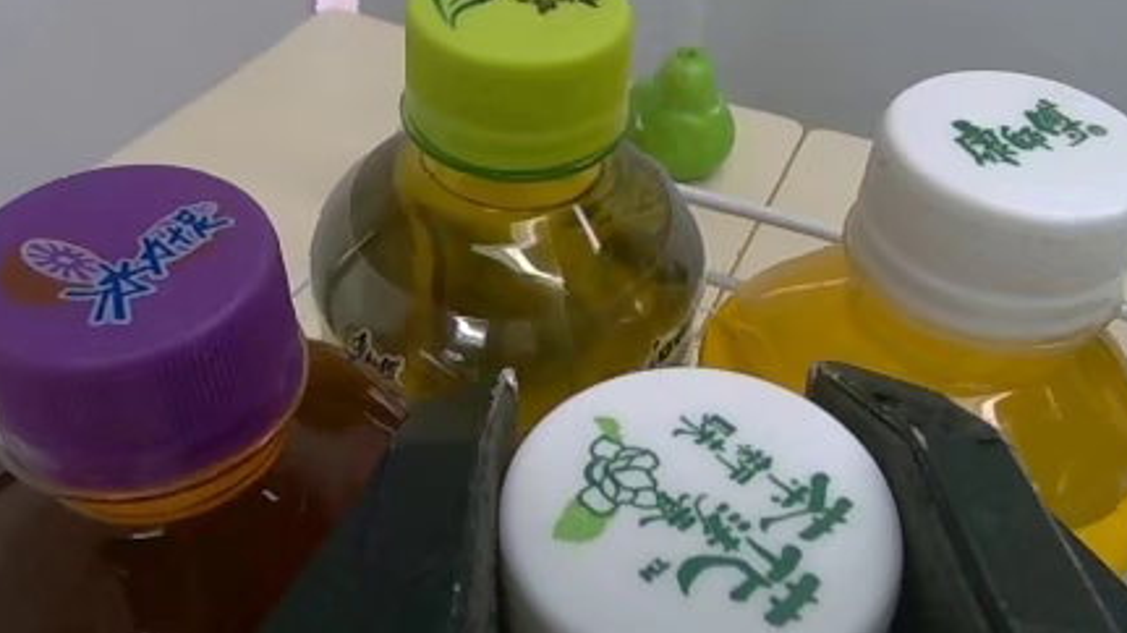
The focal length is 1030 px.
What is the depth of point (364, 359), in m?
0.160
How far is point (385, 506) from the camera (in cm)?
7.3
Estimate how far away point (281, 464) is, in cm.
11.2
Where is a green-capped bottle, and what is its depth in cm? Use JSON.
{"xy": [513, 64], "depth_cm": 12.7}
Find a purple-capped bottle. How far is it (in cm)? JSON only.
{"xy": [129, 299], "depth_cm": 9.4}
